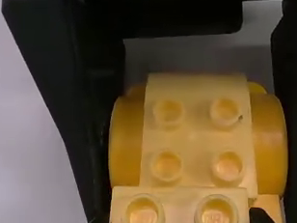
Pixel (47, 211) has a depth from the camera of 0.142 metres.
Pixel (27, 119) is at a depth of 0.160 metres.
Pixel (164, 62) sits 0.167 metres from the camera.
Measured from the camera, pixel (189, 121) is 0.105 metres away.
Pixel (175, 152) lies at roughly 0.100 metres from the camera.
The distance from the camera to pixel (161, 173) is 0.099 metres.
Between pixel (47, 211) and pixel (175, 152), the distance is 0.065 metres.
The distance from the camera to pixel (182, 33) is 0.143 metres.
